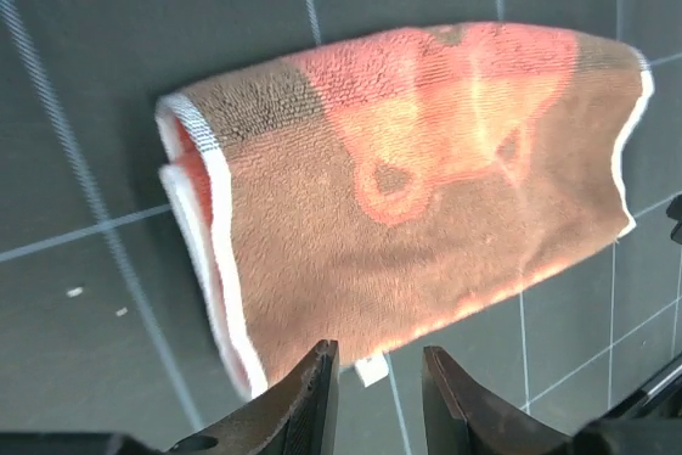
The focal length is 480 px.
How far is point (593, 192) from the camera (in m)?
0.29
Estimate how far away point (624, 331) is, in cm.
41.4
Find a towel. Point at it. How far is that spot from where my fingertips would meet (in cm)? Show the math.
Where the fingertips would meet: at (379, 353), depth ≈ 14.9 cm
Towel: at (373, 187), depth ≈ 21.3 cm
Forward = object depth − fingertip depth = 21.3 − 14.9 = 6.4 cm
Right of the fingertips ≈ -0.4 cm
Down from the fingertips ≈ -6.6 cm
Distance = √(forward² + right² + down²) = √(6.4² + (-0.4)² + (-6.6)²) = 9.2 cm
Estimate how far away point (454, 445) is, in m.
0.08
